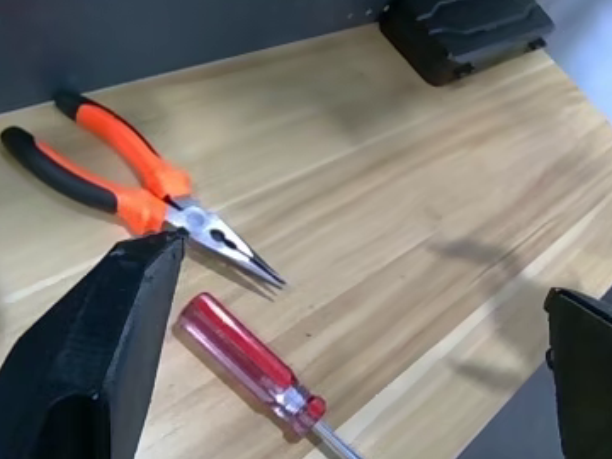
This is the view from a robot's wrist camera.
Say whether point <82, 301> sits closer to the lens than point <488, 281> does. Return a boolean.
Answer:
True
what is distance between point <507, 332> and point <439, 400>
Use meters. No need to be exact.
Answer:
The actual distance between point <507, 332> and point <439, 400> is close to 0.08 m.
distance camera point <507, 332>
Use meters. No need to be exact.
Answer:
From the lens, point <507, 332> is about 0.43 m away.
